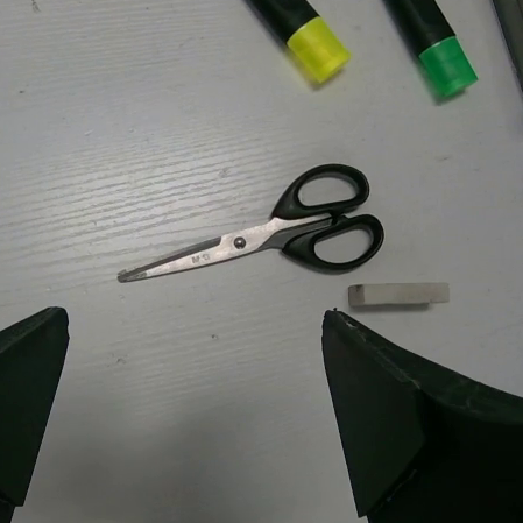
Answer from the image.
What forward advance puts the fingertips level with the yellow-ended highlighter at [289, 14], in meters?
0.207 m more.
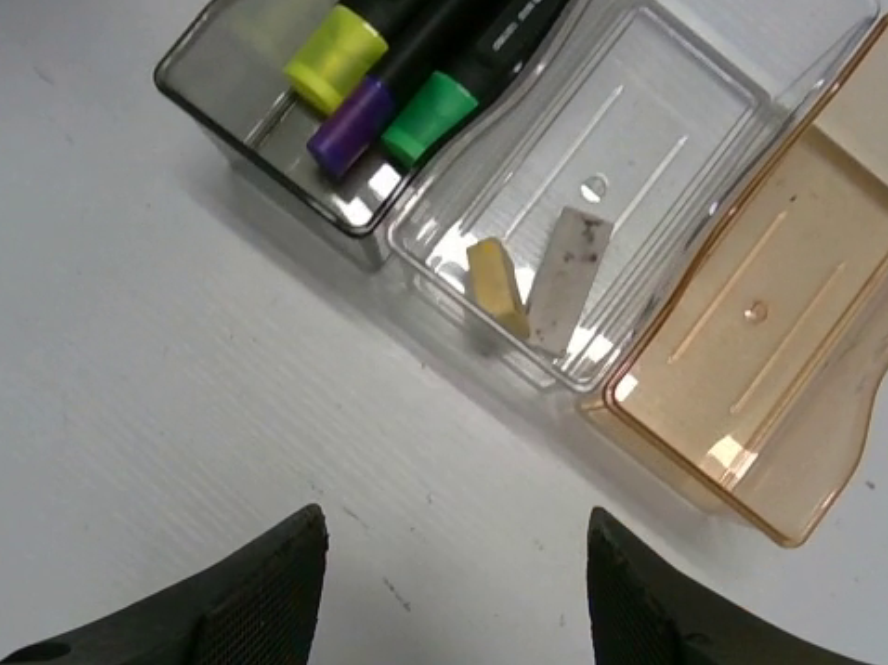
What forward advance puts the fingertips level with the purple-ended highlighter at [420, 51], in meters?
0.190 m more.
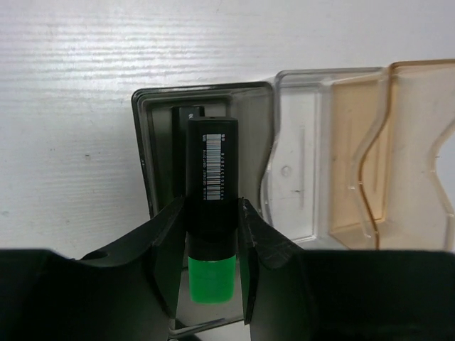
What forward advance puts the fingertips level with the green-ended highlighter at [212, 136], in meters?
0.012 m more.
